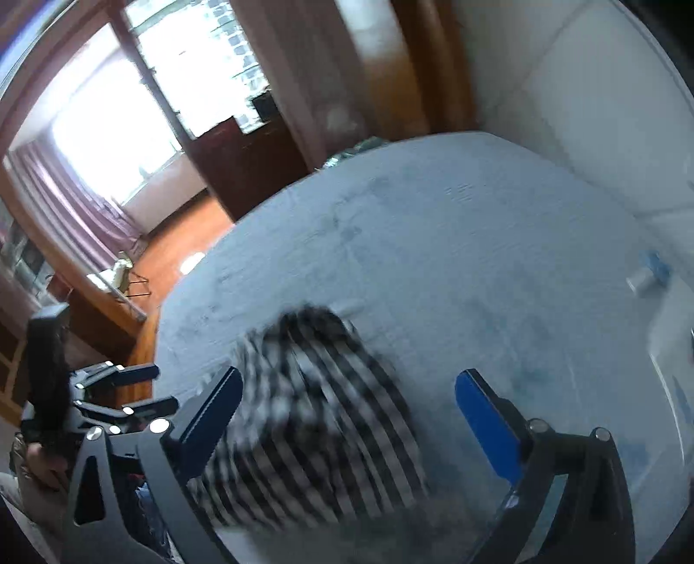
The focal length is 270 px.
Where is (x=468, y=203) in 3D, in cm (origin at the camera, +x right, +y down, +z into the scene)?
(19.2, -14.4, 37.0)

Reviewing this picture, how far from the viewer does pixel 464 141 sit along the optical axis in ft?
1.64

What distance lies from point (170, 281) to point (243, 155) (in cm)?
136.0

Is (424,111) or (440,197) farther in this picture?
(424,111)

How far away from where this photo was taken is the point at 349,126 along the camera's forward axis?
128.7cm

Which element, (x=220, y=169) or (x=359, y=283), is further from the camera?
(x=220, y=169)

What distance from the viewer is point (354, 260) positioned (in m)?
0.37

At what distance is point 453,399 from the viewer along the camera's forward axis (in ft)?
0.73

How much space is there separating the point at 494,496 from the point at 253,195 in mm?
1752

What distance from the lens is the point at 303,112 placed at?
1.21 m

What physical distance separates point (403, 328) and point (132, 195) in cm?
379.7

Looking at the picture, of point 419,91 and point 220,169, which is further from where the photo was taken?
point 220,169

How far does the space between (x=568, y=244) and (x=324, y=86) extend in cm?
142.4

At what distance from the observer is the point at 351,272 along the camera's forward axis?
0.36 m

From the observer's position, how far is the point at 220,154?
128.3cm

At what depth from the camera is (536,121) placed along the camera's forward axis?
438 millimetres

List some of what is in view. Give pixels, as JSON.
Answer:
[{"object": "shirt", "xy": [320, 416]}]

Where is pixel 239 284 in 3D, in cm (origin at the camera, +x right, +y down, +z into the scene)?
(-17.9, -2.0, 42.9)
